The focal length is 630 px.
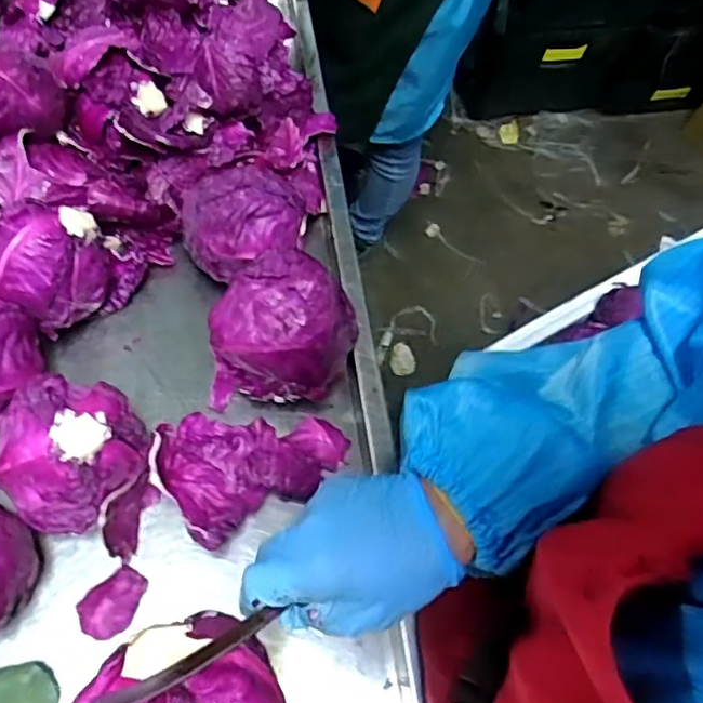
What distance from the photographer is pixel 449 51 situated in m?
0.996

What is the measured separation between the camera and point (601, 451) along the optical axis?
343 millimetres

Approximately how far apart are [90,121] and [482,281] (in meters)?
1.200

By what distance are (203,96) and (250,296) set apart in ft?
0.883

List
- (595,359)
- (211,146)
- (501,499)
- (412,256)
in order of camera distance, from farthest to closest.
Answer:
(412,256) → (211,146) → (595,359) → (501,499)

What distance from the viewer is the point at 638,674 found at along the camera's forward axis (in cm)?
24.4

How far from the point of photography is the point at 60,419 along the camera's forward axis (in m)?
0.445

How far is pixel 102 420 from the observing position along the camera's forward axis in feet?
1.504

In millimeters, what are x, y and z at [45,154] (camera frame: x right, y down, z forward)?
(-311, -200, 582)

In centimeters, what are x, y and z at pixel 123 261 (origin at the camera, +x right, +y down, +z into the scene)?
(-22.9, -9.1, 59.5)

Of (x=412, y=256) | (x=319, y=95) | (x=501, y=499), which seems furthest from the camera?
(x=412, y=256)

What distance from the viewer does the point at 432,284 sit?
5.272 ft

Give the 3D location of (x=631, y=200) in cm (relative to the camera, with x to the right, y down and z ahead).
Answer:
(76.1, -42.9, 183.0)

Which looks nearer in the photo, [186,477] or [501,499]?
[501,499]

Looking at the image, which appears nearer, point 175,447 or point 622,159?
point 175,447

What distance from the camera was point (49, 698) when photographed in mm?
453

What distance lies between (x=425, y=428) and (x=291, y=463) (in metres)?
0.196

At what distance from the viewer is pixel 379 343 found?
148.6cm

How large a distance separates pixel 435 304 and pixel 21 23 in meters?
1.151

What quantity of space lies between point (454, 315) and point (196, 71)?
1048 millimetres

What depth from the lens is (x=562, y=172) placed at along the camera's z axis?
1.846 metres

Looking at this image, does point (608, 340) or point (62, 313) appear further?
point (62, 313)

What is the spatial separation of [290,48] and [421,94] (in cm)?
37.6
